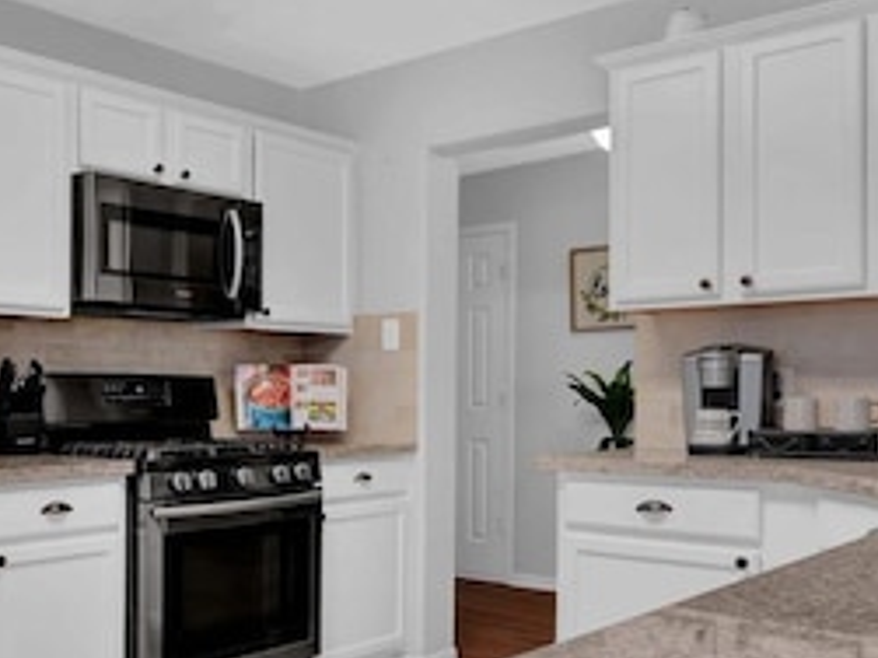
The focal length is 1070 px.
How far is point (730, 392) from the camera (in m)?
3.260
